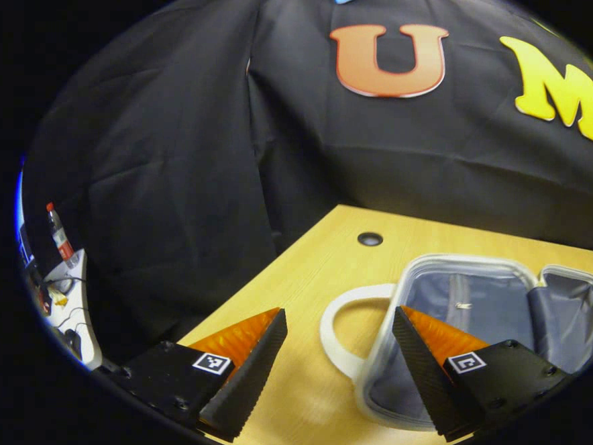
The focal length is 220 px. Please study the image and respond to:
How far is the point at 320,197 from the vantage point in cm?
61.7

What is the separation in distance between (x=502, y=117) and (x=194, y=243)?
33.14 inches

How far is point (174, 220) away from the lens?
499 millimetres

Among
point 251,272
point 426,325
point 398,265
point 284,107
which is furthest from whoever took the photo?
point 251,272

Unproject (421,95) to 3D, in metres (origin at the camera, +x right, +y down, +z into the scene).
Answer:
(0.256, -0.328, 0.338)

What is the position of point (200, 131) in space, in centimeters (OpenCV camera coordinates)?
(-25.9, -25.8, 47.0)

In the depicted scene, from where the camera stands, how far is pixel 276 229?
73.2 centimetres

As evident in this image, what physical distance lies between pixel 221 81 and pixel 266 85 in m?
0.135

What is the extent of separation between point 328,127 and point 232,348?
21.38 inches

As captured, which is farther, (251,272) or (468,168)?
(251,272)

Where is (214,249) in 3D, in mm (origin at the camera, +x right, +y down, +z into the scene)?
(-242, 86, 594)

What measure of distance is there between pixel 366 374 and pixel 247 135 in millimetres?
619

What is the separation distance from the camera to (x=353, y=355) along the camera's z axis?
152 mm

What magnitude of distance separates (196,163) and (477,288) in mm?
632

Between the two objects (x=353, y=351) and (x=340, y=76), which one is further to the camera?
(x=340, y=76)

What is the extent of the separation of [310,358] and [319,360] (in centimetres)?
1.1

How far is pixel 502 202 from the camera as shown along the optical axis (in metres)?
0.324

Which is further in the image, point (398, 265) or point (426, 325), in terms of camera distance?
point (398, 265)

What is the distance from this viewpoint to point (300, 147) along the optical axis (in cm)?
56.5

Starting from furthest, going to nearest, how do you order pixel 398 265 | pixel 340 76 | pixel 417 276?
pixel 340 76
pixel 398 265
pixel 417 276

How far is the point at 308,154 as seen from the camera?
56.6 centimetres

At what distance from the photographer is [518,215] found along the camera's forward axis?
305 mm

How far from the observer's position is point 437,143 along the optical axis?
369 millimetres
